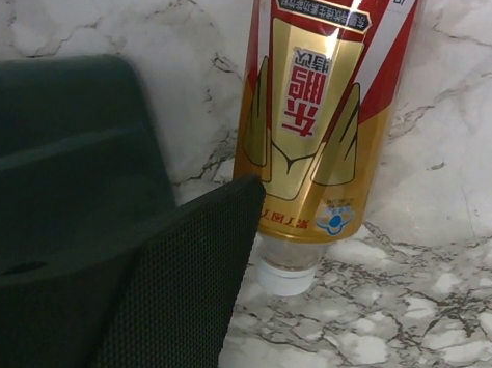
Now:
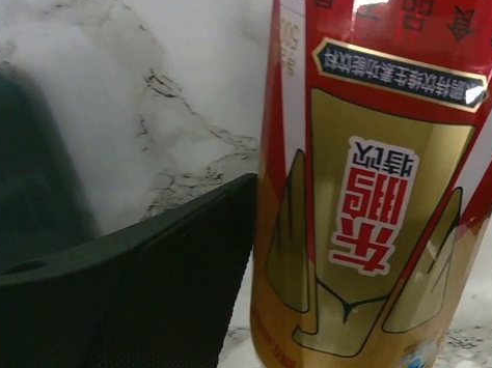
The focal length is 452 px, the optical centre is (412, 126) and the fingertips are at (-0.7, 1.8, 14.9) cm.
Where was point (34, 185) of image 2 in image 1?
[136, 129]
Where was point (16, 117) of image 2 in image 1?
[123, 86]
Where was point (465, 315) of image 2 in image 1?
[443, 233]
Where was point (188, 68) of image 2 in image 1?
[241, 51]
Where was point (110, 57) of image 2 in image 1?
[188, 45]
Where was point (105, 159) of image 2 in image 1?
[181, 119]
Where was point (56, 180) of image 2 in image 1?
[150, 130]
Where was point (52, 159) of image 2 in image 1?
[147, 116]
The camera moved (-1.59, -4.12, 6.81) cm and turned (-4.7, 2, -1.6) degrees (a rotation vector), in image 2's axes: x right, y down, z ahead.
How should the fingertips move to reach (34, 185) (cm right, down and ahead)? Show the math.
Same point in image 1: (136, 129)
Lens distortion: small
Corrected for the turn = (136, 129) rotated by (4.7, -2, 1.6) degrees = (113, 83)
Parallax in y = 83 - 185 = -102 px
Pixels from centre = 83 - 126 = -43 px
Depth = (focal length * move down - pixels from centre * move ahead) / parallax = (452 * (-4.12) - (-43) * 6.81) / (-102) = (-1862.24 - (-292.83)) / (-102) = -1569.41 / (-102) = 15.4 cm
Right of the camera: about -13.1 cm
Down from the camera: about 2.0 cm
Offset = (right, down, depth) - fingertips = (-13.1, 2.0, 15.4) - (-0.7, 1.8, 14.9) = (-12.4, 0.2, 0.5) cm
Is that point where the fingertips would close? no
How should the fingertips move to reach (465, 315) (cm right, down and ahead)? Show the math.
Same point in image 1: (443, 233)
Lens distortion: small
Corrected for the turn = (443, 233) rotated by (4.7, -2, 1.6) degrees = (424, 195)
Parallax in y = 195 - 315 = -120 px
Pixels from centre = 195 - 126 = 69 px
Depth = (focal length * move down - pixels from centre * move ahead) / parallax = (452 * (-4.12) - 69 * 6.81) / (-120) = (-1862.24 - 469.89) / (-120) = -2332.13 / (-120) = 19.4 cm
Right of the camera = (x - centre x) * depth / focal length = (465 - 412) * 19.4 / 452 = 2.3 cm
Down from the camera = (y - centre y) * depth / focal length = (315 - 126) * 19.4 / 452 = 8.1 cm
Offset = (right, down, depth) - fingertips = (2.3, 8.1, 19.4) - (-0.7, 1.8, 14.9) = (3.0, 6.3, 4.5) cm
Is that point where the fingertips would close? no
